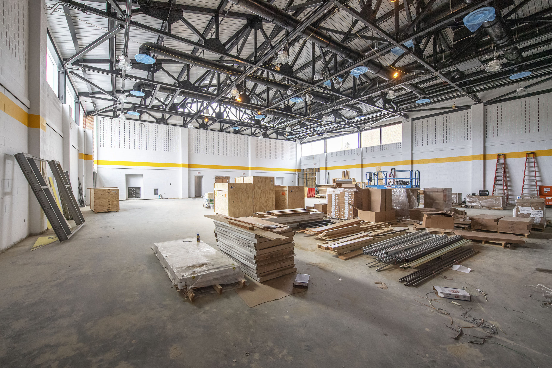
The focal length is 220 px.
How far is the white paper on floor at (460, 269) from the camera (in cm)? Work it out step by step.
Endpoints: (451, 266), (470, 270)
Real size ≈ 32.4 cm
Size in the image = √((470 - 451)² + (270 - 266)²) = 19 px
Distance from the camera = focal length · real size / size in the image = 220 · 32.4 / 19 = 375.2 cm
